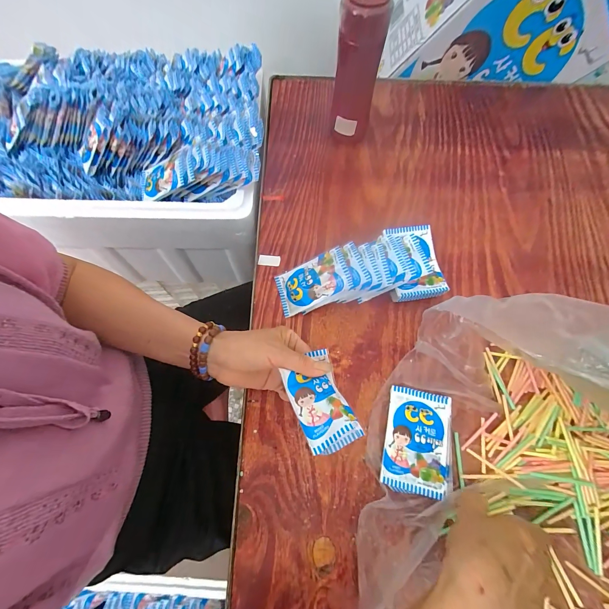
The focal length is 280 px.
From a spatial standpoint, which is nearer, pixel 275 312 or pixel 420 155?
pixel 275 312

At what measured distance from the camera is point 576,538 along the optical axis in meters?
0.296

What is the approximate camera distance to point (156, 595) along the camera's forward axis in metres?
0.568

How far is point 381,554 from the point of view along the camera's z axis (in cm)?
27.3

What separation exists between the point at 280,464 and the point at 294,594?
0.377 ft

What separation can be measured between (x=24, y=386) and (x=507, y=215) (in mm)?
613

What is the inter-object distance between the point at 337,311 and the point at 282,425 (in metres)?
0.163

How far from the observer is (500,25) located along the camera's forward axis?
1.660 ft

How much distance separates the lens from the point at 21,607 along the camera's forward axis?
0.174 m

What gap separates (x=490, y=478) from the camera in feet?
1.016

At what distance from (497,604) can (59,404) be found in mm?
351

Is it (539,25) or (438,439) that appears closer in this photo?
(438,439)

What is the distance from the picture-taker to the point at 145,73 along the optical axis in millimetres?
531

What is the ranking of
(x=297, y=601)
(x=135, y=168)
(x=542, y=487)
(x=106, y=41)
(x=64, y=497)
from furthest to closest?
1. (x=106, y=41)
2. (x=135, y=168)
3. (x=542, y=487)
4. (x=297, y=601)
5. (x=64, y=497)

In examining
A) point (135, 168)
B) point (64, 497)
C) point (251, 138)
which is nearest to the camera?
point (64, 497)

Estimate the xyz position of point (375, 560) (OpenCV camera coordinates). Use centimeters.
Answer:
(6.8, 24.7, 27.0)

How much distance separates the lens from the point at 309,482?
0.314 m

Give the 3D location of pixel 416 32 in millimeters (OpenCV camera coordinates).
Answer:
(229, -558, 573)

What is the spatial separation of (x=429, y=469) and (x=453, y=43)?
734 mm

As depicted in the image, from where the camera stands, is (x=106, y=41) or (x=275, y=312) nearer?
(x=275, y=312)

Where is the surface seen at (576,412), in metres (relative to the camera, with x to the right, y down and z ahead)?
(0.324, 0.129, 0.333)

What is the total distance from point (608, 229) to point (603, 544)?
44.2 cm

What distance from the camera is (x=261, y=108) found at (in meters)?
0.520
